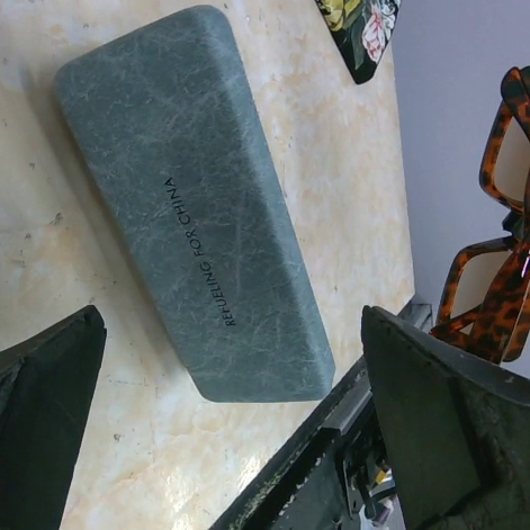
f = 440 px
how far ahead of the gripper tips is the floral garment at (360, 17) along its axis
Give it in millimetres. 380 millimetres.
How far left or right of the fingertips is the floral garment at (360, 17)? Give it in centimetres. 12.4 centimetres to the right.
